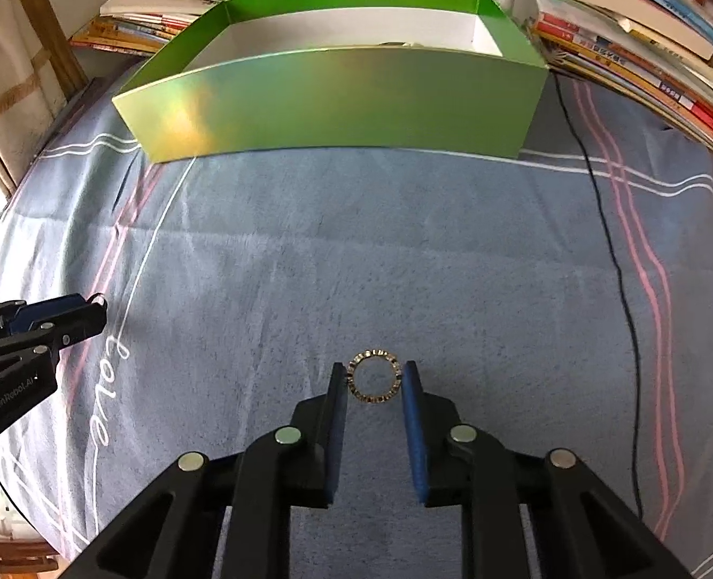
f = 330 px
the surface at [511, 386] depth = 5.1 inches.
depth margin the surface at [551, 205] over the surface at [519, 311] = 1.0 inches.
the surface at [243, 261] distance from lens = 6.6 inches.
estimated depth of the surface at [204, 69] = 5.5 inches.
